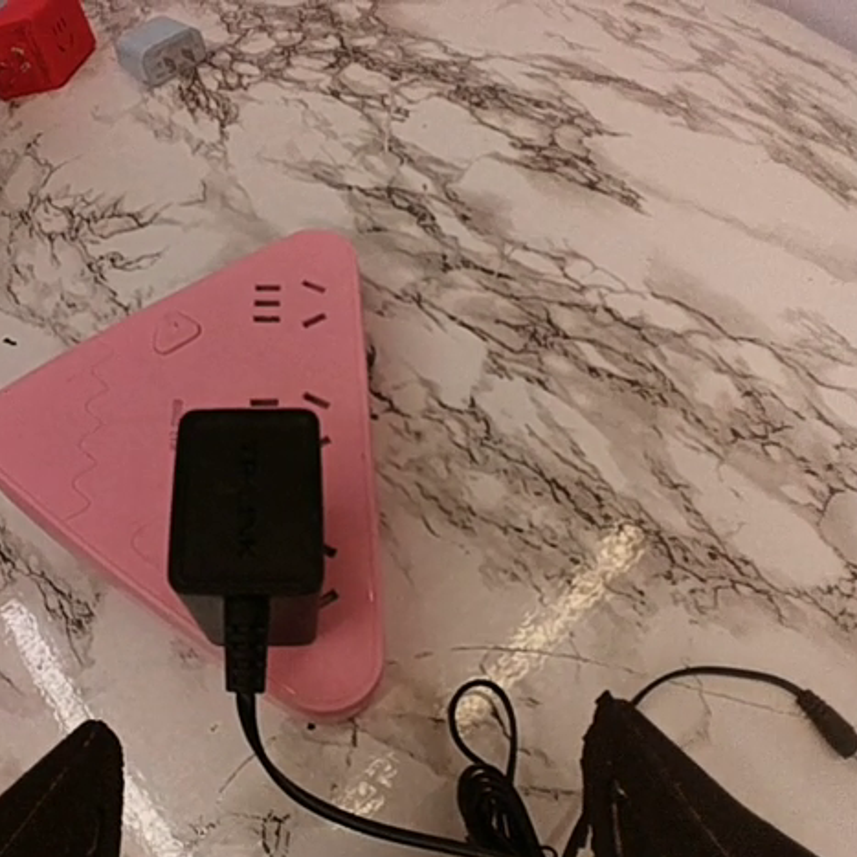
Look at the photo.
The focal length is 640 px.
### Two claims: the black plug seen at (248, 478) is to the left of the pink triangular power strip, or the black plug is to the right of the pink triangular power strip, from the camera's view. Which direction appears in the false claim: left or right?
left

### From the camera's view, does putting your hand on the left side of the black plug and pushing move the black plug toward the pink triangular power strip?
no

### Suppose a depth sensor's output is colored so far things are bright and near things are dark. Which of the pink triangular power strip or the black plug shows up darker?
the black plug

